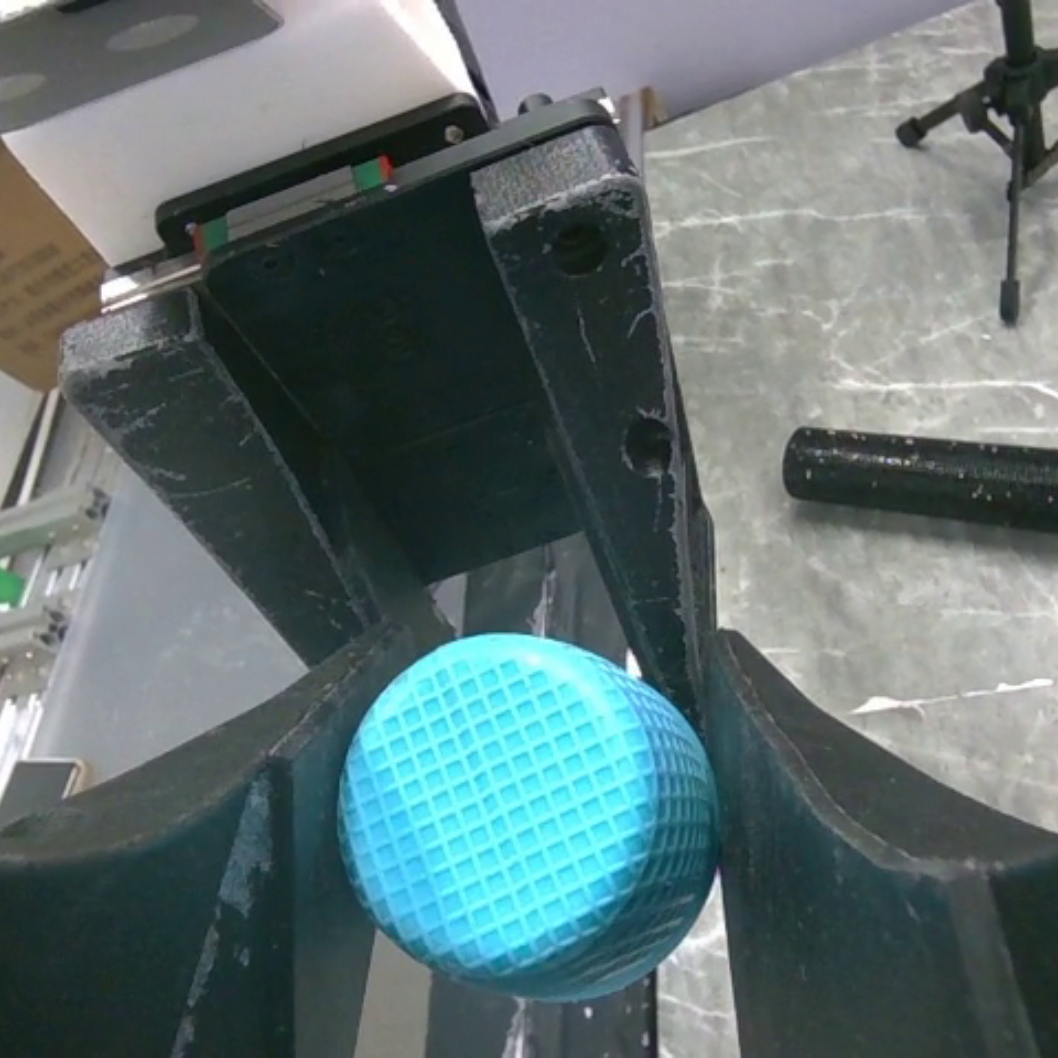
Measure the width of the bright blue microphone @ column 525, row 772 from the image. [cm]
~4.5 cm
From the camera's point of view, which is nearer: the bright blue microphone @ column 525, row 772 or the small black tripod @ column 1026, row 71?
the bright blue microphone
